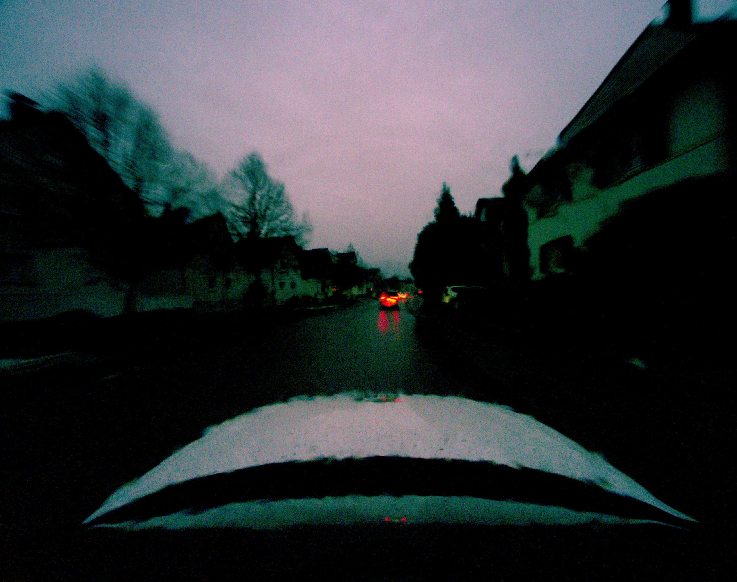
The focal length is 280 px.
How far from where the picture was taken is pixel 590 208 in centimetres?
1095

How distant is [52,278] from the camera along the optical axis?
1336 cm

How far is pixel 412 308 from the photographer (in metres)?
22.5

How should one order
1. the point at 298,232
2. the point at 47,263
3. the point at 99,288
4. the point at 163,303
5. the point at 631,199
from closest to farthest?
the point at 631,199 → the point at 47,263 → the point at 99,288 → the point at 163,303 → the point at 298,232

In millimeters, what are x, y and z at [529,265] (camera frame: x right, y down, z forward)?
(8865, -1347, 15638)

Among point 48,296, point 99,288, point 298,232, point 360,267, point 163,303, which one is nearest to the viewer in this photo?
point 48,296

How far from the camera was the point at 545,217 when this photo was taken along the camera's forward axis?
45.9ft

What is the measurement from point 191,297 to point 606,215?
24.1 metres

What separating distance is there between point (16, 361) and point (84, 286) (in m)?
10.9

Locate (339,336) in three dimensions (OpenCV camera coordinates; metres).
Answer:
(-1.14, 1.57, 9.29)

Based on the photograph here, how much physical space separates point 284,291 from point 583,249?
119 ft

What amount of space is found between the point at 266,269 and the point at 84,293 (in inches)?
863

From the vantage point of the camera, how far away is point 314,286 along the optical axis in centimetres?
5230

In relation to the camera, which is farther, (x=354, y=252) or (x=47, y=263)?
(x=354, y=252)

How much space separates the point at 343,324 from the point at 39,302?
39.9ft

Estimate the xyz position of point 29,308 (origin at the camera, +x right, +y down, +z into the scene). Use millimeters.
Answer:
(-13387, 725, 10730)

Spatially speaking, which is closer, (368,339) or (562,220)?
(368,339)

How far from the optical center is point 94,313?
43.0ft

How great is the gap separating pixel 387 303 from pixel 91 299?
19.1 m

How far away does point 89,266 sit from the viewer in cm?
1495

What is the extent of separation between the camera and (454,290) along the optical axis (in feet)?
61.7

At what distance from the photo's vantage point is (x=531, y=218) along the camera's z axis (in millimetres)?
15344

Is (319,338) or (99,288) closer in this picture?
(319,338)
